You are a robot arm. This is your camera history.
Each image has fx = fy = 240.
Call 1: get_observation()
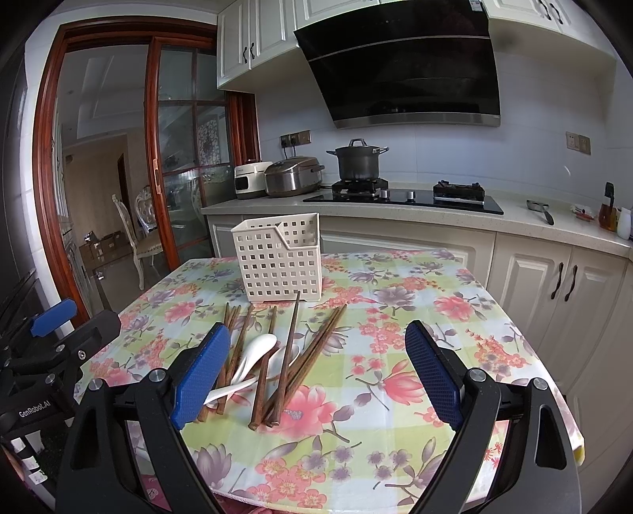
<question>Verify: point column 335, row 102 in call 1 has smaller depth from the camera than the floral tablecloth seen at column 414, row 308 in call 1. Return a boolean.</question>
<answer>false</answer>
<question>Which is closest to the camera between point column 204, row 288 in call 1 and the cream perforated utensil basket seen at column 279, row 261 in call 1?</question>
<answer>The cream perforated utensil basket seen at column 279, row 261 in call 1, it seems.</answer>
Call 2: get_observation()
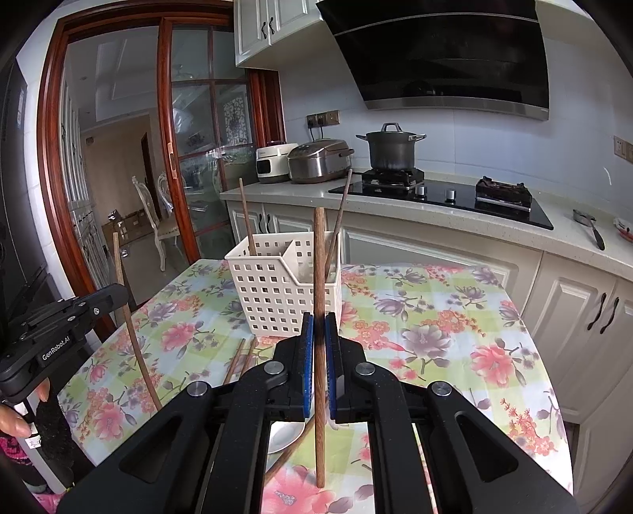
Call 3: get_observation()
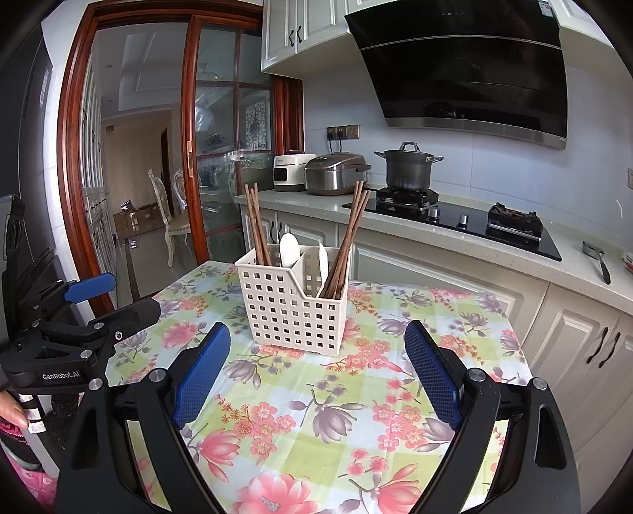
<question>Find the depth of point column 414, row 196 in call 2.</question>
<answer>Depth: 74.2 cm.</answer>
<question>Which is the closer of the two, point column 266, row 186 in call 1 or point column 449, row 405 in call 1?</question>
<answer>That would be point column 449, row 405 in call 1.</answer>
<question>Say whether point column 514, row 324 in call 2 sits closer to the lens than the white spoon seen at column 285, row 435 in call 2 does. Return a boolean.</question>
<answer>false</answer>
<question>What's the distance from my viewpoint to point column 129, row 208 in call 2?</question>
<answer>440.2 cm.</answer>
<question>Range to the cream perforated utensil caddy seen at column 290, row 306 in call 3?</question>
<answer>It's 32.9 cm away.</answer>
